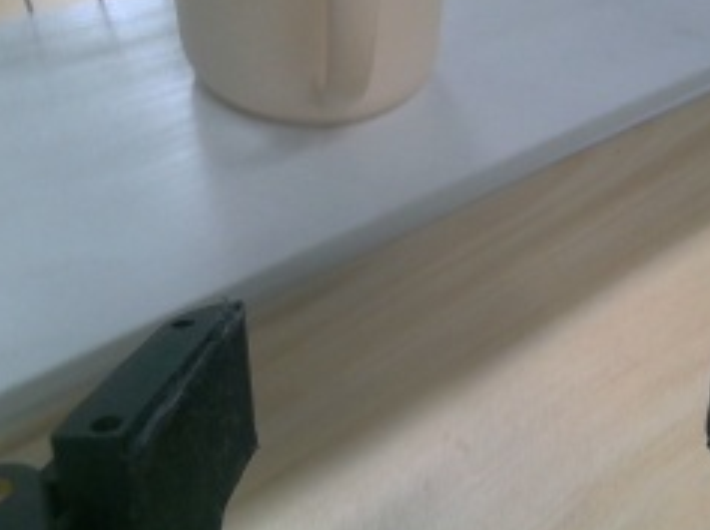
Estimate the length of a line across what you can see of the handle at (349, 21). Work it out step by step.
Actual size ~ 1.1 cm
Edge pixels: (327, 21), (375, 23)
Size in the image = sqrt((375 - 327)**2 + (23 - 21)**2) = 48 px
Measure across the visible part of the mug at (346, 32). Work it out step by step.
Actual size ~ 7.9 cm
Edge pixels: (181, 32), (438, 32)
Size in the image = 438 - 181 = 257 px
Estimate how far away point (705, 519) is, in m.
0.15
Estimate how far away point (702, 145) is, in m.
0.25
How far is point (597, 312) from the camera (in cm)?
19.0
